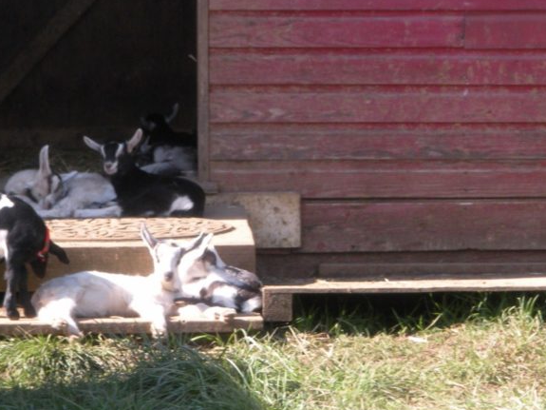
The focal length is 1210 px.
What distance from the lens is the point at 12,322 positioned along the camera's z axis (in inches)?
251

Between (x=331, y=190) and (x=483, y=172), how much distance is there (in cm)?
101

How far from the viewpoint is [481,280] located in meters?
7.53

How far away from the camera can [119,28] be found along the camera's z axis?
11.9 meters

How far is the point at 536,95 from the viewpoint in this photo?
7.86 metres

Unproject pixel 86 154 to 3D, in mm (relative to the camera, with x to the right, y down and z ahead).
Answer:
(-1571, -425, 10299)

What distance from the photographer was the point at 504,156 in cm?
792

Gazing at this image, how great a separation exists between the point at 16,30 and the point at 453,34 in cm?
545

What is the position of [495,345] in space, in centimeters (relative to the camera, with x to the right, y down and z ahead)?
(122, 77, 664)

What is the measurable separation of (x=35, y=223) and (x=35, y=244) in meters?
0.11

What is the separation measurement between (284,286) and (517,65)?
7.18 feet

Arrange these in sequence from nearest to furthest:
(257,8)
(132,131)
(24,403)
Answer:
(24,403), (257,8), (132,131)

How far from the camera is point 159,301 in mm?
6643

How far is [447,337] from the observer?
23.0 feet

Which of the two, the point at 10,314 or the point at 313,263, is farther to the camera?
the point at 313,263

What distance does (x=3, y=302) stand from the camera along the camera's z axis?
6973mm

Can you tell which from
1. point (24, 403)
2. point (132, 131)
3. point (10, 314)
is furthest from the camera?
point (132, 131)

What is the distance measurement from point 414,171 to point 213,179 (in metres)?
1.31

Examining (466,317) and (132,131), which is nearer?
(466,317)

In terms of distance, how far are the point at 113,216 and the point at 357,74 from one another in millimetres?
1834

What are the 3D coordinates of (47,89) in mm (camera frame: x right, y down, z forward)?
(-2196, -1122, 11922)

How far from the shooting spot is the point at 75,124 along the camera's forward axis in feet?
39.2
